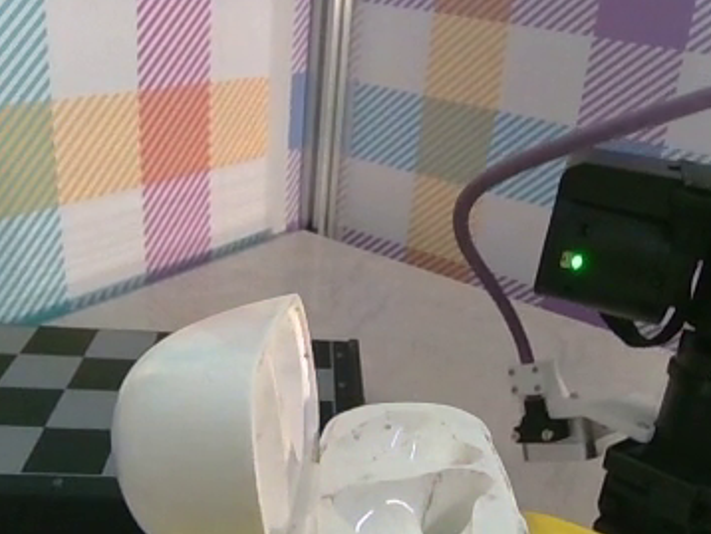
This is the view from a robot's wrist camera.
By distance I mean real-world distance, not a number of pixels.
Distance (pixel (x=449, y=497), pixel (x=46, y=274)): 65.9 cm
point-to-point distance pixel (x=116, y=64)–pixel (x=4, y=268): 19.3 cm
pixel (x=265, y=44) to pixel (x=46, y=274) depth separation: 15.4 cm
